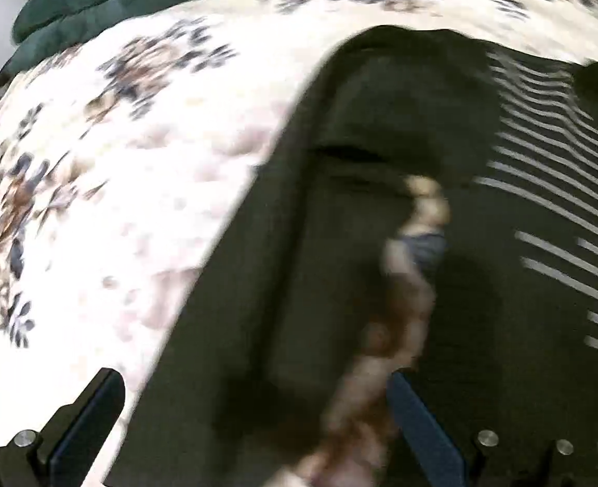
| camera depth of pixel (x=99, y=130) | 267 millimetres |
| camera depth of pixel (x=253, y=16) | 308 millimetres |
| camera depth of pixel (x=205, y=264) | 189 millimetres |
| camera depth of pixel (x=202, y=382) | 158 millimetres |
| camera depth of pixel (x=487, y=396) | 136 millimetres |
